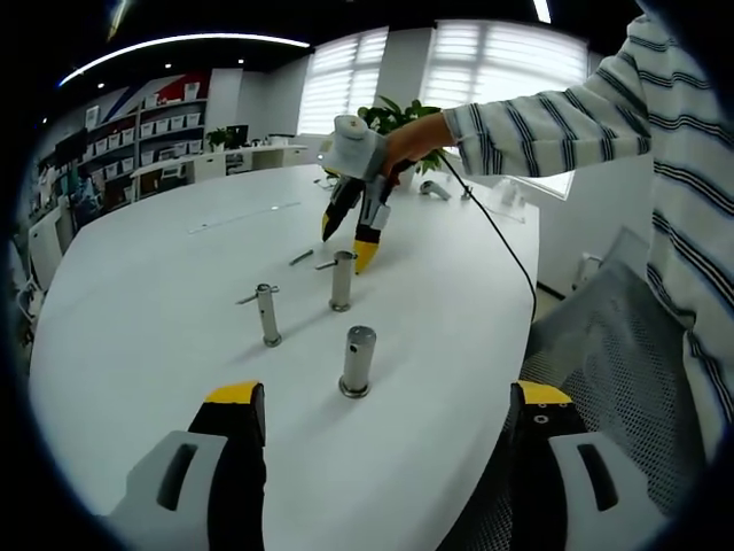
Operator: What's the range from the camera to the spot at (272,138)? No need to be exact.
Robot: 122 inches
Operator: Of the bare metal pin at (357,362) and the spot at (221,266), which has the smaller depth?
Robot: The bare metal pin at (357,362)
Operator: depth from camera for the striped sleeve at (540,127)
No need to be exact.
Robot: 8 inches
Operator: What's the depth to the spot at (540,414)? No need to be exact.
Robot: 3 inches
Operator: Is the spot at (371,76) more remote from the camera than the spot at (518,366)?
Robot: Yes
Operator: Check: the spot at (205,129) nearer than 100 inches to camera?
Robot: No
